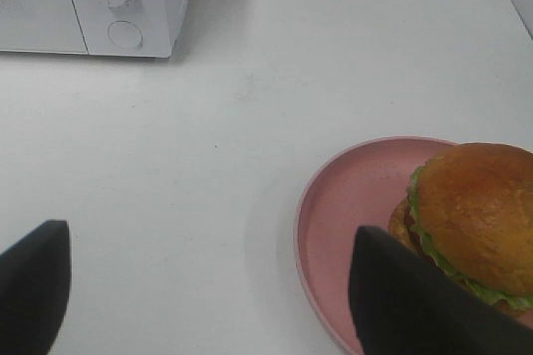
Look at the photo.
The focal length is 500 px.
Operator question: is the burger to the gripper's left in this view? True or false?
false
Q: lateral offset of the pink plate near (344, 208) from the end effector's fingertips. Roughly is fine.
right 11 centimetres
would 7 centimetres of forward travel leave the gripper short of the burger
True or false?
true
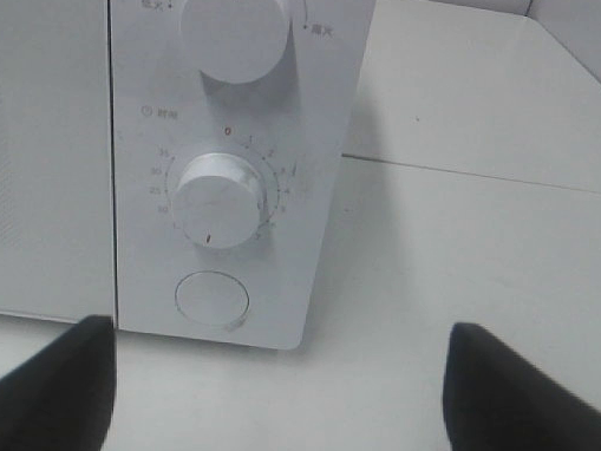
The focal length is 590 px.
Operator question: is the round door button to the gripper's left in this view? True or false?
true
would 30 centimetres of forward travel leave the gripper short of the round door button
True or false?
false
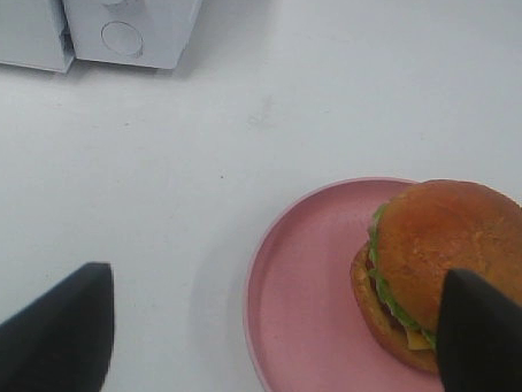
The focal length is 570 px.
Operator question: is the burger to the gripper's left in this view? True or false?
false
would 8 centimetres of forward travel leave the gripper short of the burger
True or false?
true
